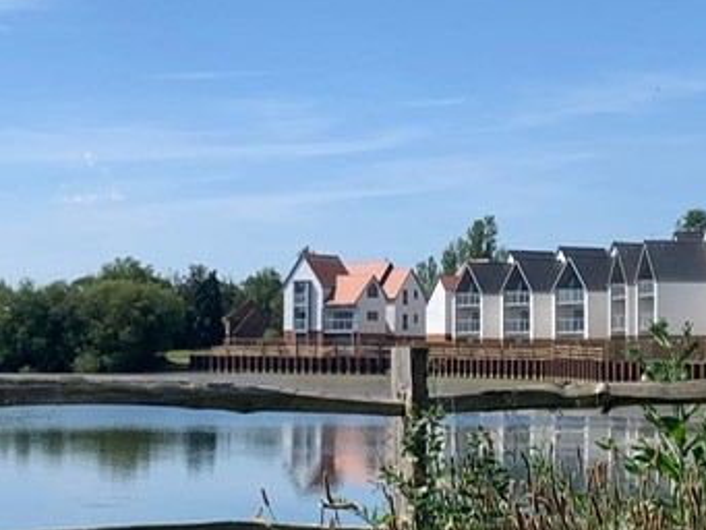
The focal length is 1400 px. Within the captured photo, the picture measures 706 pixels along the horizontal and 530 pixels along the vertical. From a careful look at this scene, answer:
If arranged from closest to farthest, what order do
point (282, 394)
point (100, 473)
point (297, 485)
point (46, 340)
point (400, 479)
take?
point (400, 479) < point (282, 394) < point (297, 485) < point (100, 473) < point (46, 340)

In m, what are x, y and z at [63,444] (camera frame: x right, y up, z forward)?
(-4.63, -2.86, 22.53)

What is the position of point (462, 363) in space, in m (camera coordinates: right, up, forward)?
(5.25, -4.70, 66.67)

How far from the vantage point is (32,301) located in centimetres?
5716

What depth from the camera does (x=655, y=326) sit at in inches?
206

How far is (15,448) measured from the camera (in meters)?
21.4

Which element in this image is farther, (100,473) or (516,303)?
(516,303)

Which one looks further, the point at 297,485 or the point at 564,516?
the point at 297,485

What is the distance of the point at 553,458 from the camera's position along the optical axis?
4322 millimetres

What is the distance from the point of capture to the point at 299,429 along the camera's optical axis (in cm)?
2727

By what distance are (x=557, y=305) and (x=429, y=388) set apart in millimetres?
67094

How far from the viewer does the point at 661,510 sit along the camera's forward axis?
3.44 meters

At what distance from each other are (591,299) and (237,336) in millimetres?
21963

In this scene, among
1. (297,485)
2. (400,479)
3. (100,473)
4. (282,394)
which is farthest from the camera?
(100,473)

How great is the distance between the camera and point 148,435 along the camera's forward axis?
24.6 m

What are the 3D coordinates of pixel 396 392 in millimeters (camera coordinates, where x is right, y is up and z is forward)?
(147, -429, 4709)

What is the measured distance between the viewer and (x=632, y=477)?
194 inches

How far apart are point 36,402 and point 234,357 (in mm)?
67093

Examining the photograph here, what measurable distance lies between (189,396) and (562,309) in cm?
6738

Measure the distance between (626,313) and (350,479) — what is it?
4929cm

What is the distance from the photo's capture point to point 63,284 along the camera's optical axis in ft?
207

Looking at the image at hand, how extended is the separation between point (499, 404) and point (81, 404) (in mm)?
1471

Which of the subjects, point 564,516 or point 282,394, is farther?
point 282,394
